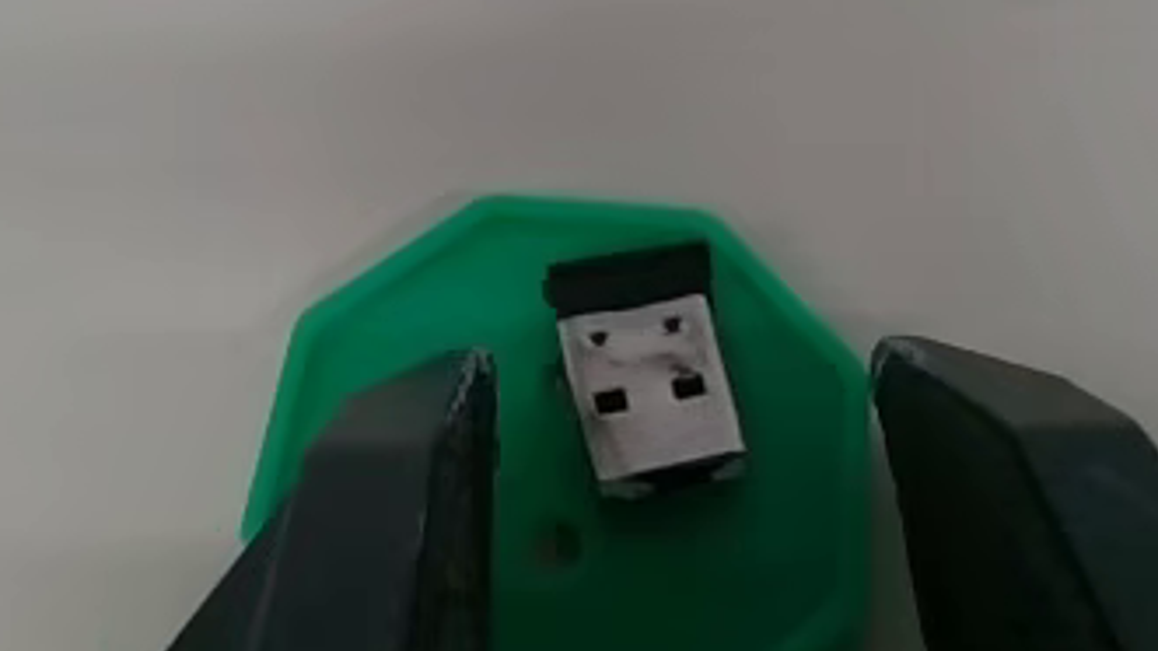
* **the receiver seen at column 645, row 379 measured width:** 12 millimeters
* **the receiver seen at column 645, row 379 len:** 20 millimeters
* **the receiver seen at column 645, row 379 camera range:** 105 millimeters
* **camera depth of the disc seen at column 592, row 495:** 106 millimeters
